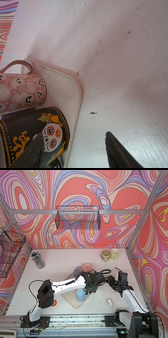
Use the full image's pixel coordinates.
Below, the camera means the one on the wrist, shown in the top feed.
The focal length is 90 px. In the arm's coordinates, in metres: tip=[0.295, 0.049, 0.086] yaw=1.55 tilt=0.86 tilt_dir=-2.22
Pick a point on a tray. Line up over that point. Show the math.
Tray: at (67, 87)
Where the gripper would land: (103, 117)
Error right in the picture ≈ -0.077 m
Error up in the picture ≈ 0.042 m
Picture right, in the arm's axes = (cos(yaw), sin(yaw)) = (cos(1.55), sin(1.55)) = (0.021, 1.000)
Picture up, in the arm's axes = (-sin(yaw), cos(yaw)) = (-1.000, 0.021)
Move = error right × picture right + error up × picture up = -0.077 × (0.021, 1.000) + 0.042 × (-1.000, 0.021) = (-0.044, -0.076) m
Goal = tip + move = (0.295, 0.049) + (-0.044, -0.076) = (0.251, -0.027) m
Length of the move = √((-0.044)² + (-0.076)²) = 0.088 m
Already lined up (within 0.02 m)? 0.088 ≥ 0.02, so no
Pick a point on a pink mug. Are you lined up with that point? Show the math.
Pink mug: at (16, 93)
Where the gripper would land: (103, 117)
Error right in the picture ≈ -0.154 m
Error up in the picture ≈ 0.031 m
Picture right, in the arm's axes = (cos(yaw), sin(yaw)) = (cos(1.55), sin(1.55)) = (0.021, 1.000)
Picture up, in the arm's axes = (-sin(yaw), cos(yaw)) = (-1.000, 0.021)
Move = error right × picture right + error up × picture up = -0.154 × (0.021, 1.000) + 0.031 × (-1.000, 0.021) = (-0.034, -0.153) m
Goal = tip + move = (0.295, 0.049) + (-0.034, -0.153) = (0.261, -0.104) m
Length of the move = √((-0.034)² + (-0.153)²) = 0.157 m
Lined up (within 0.02 m)? 0.157 ≥ 0.02, so no
